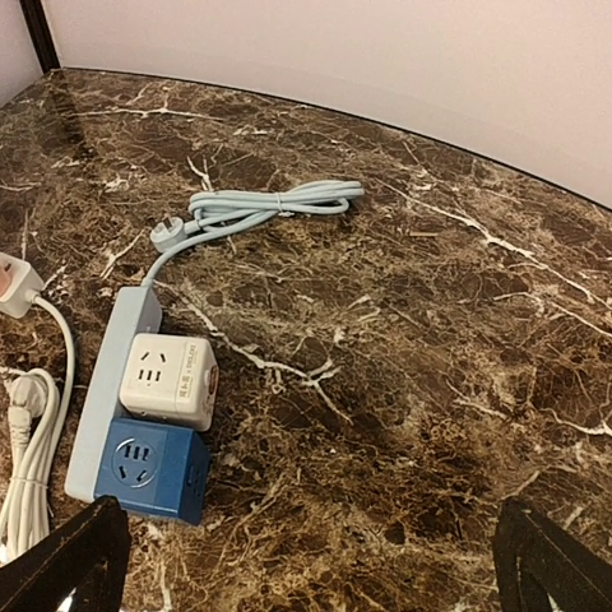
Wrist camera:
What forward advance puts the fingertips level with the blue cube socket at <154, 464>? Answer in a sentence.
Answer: The along-axis distance from the fingertips to the blue cube socket at <154, 464> works out to 11.9 centimetres.
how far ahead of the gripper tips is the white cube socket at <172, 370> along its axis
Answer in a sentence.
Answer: Along the tool axis, the white cube socket at <172, 370> sits beyond the tool tip by 17.7 centimetres.
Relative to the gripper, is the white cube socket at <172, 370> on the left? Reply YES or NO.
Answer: YES
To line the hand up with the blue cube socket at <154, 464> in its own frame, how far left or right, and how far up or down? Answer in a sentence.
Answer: Aligning the claw with the blue cube socket at <154, 464> in the gripper's frame takes 9.8 centimetres left and 10.8 centimetres down.
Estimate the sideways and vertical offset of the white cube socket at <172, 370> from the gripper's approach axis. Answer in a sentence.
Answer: To center the white cube socket at <172, 370> on the tool axis, the gripper moves 9.5 centimetres left and 7.5 centimetres down.
